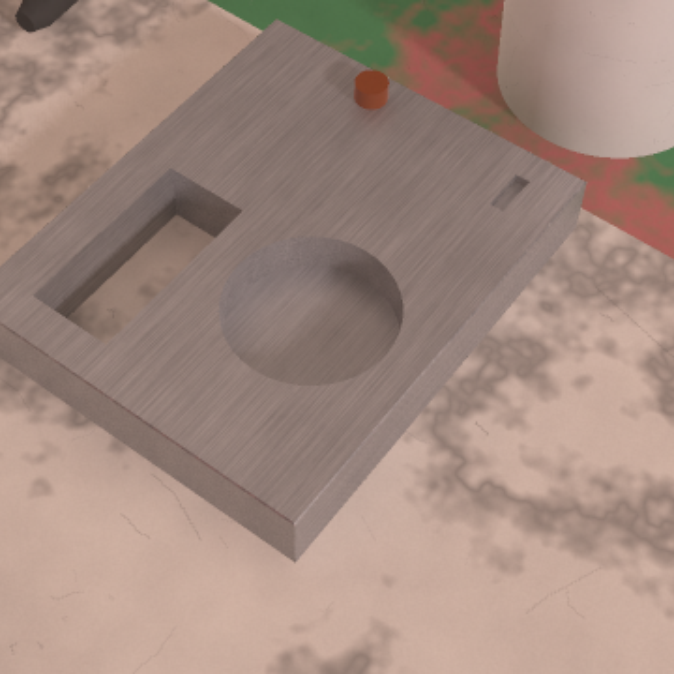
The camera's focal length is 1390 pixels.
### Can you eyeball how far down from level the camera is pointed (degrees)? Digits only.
55

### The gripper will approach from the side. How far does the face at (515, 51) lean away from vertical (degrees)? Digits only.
2

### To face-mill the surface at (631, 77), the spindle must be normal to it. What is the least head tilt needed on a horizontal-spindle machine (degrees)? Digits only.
2

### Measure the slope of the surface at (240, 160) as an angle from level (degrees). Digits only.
0

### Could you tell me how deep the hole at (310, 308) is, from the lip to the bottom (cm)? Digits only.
1.4

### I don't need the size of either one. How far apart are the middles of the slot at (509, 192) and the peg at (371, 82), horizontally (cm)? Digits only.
5.7

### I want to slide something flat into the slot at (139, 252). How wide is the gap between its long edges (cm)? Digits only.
2.8

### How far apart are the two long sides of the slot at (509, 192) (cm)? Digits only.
0.5

